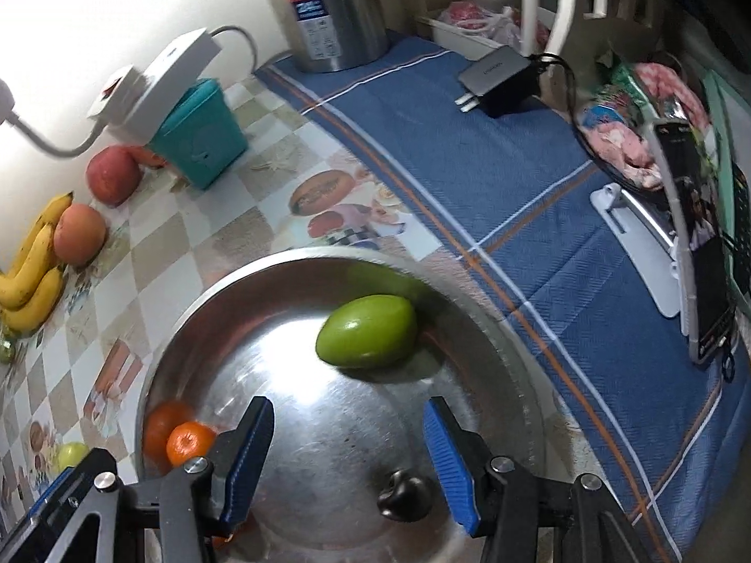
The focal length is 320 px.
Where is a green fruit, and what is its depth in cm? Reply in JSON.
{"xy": [366, 330], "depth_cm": 16.3}
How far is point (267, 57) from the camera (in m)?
0.33
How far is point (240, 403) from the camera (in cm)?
19.5
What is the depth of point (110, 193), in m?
0.28
